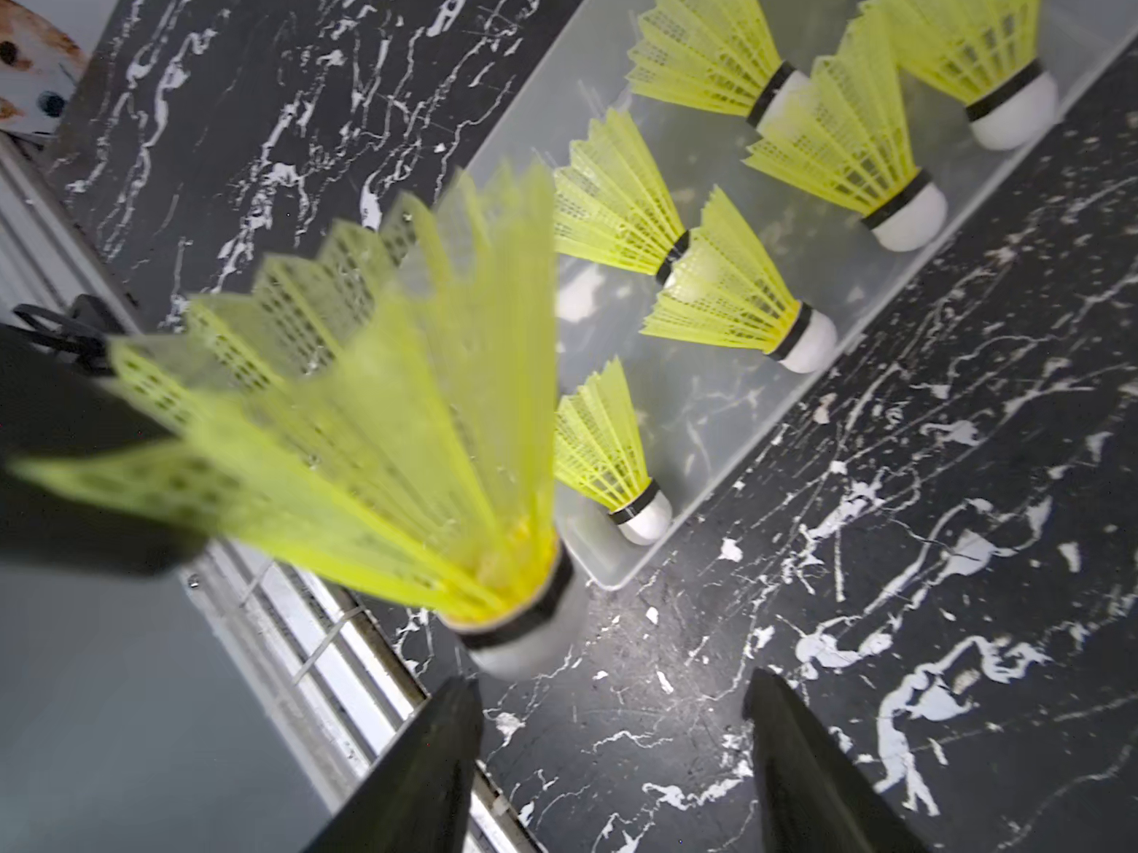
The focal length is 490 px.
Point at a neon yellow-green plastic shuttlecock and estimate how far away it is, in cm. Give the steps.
Pixel: (618, 225)
Opposite edges: (555, 171), (674, 206)
Apparent size = √((674 − 555)² + (206 − 171)²) = 124 px
Physical size ≈ 5.3 cm
Depth = focal length × physical size ÷ apparent size = 490 × 5.3 ÷ 124 = 20.9 cm
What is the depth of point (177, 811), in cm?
34.9
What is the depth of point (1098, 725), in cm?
19.5
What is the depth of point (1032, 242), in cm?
20.5
